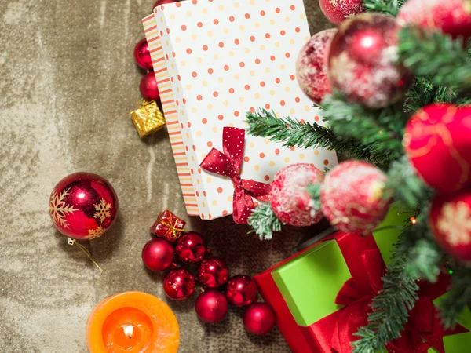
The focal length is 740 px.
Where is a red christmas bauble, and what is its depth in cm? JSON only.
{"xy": [367, 61], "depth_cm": 48.2}
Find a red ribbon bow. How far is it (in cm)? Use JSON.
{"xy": [233, 172], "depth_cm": 69.8}
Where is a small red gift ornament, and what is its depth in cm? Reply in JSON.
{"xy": [168, 226], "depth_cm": 75.2}
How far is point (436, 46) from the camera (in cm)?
45.5
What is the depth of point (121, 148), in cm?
77.8
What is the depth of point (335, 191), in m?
0.499
